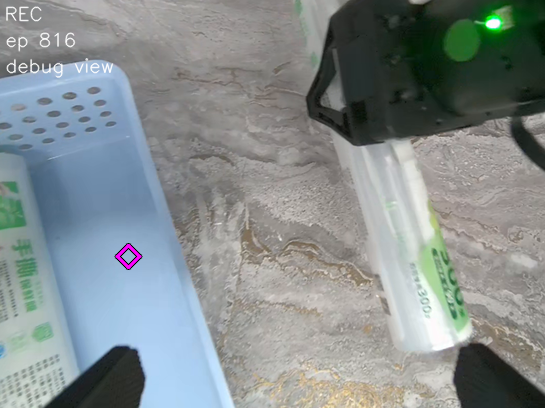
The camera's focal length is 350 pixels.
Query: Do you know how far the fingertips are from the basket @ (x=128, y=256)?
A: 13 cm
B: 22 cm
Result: B
